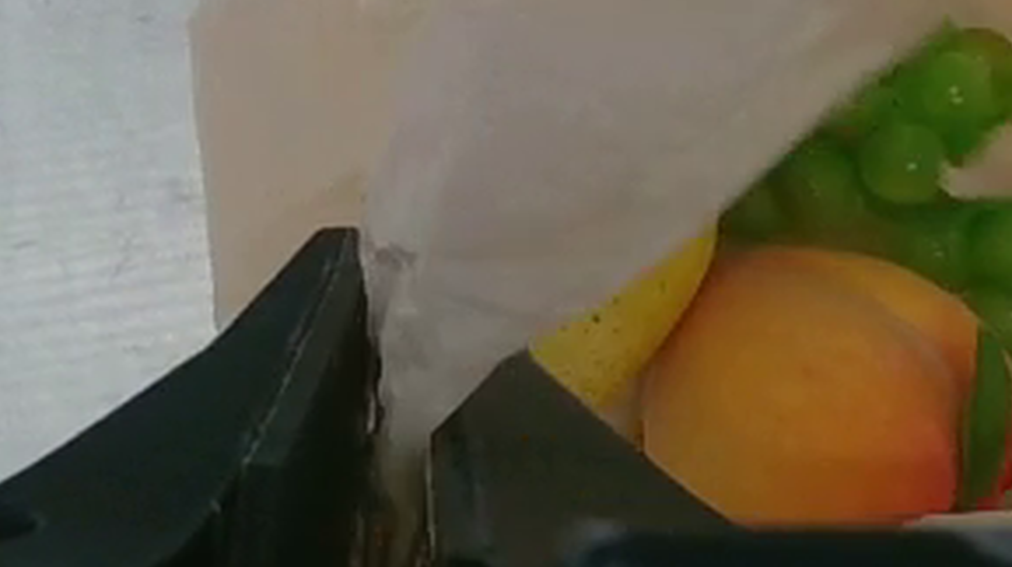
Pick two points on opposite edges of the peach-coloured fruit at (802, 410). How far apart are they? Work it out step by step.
Physical size ≈ 6.3 cm
Endpoints: (676, 331), (949, 502)
Size in the image = √((949 − 676)² + (502 − 331)²) = 322 px
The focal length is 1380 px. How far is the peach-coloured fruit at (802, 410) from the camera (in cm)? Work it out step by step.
Distance from the camera = focal length × physical size ÷ size in the image = 1380 × 6.3 ÷ 322 = 27.0 cm
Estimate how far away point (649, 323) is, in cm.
28.5
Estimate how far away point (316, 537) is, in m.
0.101
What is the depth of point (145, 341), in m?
0.337
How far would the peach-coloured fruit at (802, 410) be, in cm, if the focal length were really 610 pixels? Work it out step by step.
Distance from the camera = focal length × physical size ÷ size in the image = 610 × 6.3 ÷ 322 = 11.9 cm
